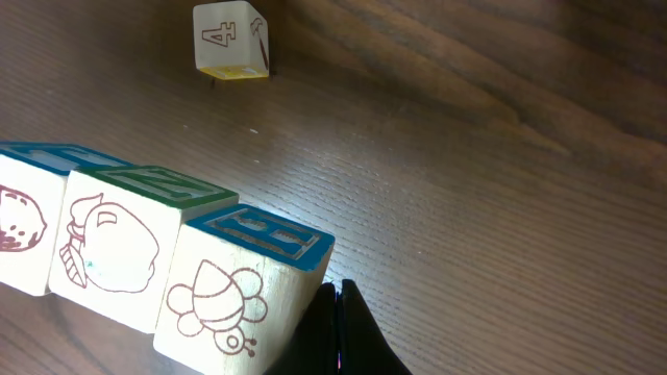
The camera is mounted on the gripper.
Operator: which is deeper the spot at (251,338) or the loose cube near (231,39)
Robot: The loose cube near (231,39) is the farther one.
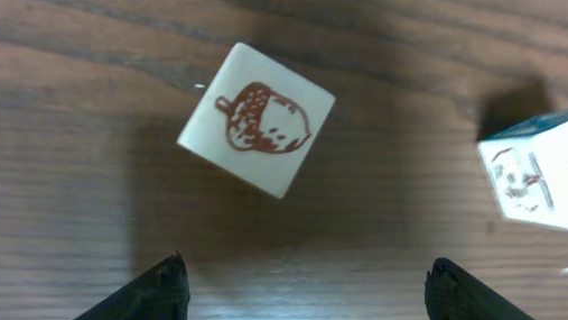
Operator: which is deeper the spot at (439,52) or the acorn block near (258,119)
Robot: The spot at (439,52) is the farther one.
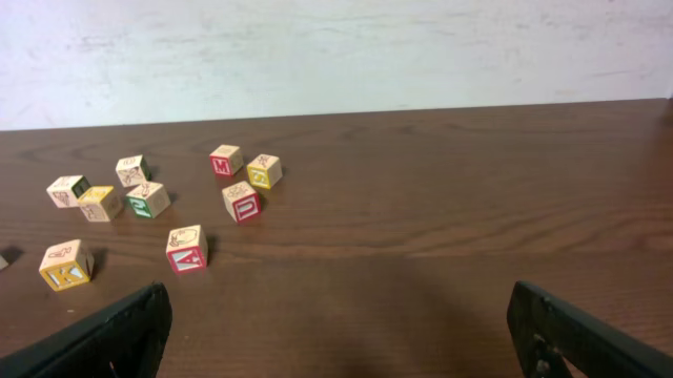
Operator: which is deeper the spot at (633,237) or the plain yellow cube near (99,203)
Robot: The plain yellow cube near (99,203) is the farther one.
